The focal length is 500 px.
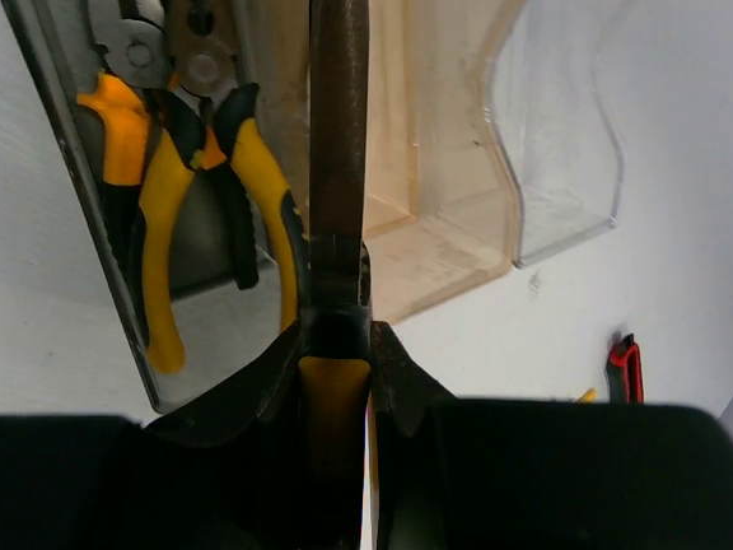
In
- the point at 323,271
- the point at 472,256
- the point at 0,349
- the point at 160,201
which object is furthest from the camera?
the point at 472,256

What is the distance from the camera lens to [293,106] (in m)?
0.173

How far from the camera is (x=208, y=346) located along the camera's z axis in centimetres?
23.3

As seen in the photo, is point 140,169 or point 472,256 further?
point 472,256

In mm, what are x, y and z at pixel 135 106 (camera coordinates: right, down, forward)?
(-77, -56, 164)

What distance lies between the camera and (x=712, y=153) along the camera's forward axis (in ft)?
1.390

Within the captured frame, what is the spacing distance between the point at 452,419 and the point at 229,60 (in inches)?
6.19

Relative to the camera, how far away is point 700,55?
1.181 ft

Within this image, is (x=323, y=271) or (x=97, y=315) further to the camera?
(x=97, y=315)

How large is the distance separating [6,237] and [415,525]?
0.186 meters

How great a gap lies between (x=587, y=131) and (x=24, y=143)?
307 millimetres

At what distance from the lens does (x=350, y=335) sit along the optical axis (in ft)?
0.334

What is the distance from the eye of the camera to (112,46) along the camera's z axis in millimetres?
155

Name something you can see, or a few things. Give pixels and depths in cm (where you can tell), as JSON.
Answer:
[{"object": "clear bin", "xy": [568, 125]}, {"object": "smoky grey bin", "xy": [213, 331], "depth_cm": 23.2}, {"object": "amber bin", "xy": [425, 150], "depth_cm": 25.1}]

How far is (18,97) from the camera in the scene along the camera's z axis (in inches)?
6.25

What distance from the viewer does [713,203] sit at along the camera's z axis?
462mm

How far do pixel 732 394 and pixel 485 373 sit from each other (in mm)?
601

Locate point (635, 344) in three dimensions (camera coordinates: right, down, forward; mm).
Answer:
(246, 63, 456)
